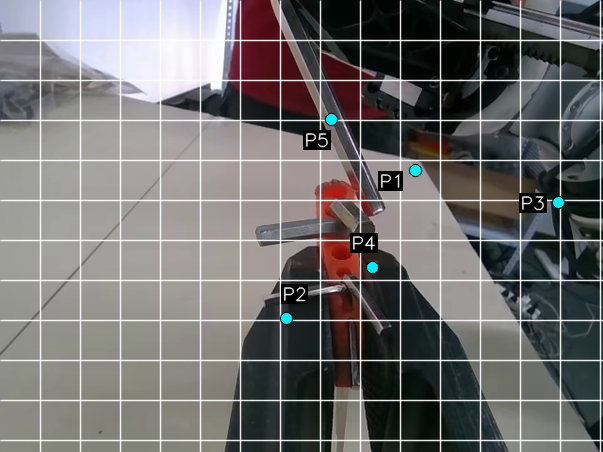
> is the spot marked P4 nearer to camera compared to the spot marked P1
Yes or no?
yes
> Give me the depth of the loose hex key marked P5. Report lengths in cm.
8.7 cm
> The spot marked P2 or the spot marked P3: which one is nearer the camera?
the spot marked P2
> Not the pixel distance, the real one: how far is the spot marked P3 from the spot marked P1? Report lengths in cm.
44.8 cm
